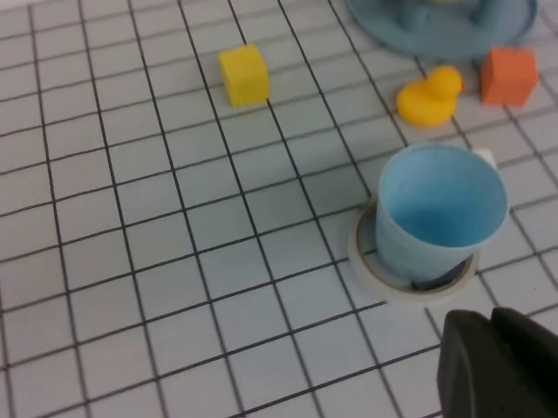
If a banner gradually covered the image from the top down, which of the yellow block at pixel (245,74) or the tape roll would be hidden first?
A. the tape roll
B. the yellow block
B. the yellow block
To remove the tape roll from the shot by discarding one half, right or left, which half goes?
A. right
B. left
A. right
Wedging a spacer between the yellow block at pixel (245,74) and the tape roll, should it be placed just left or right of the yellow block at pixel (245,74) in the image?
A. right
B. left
A. right
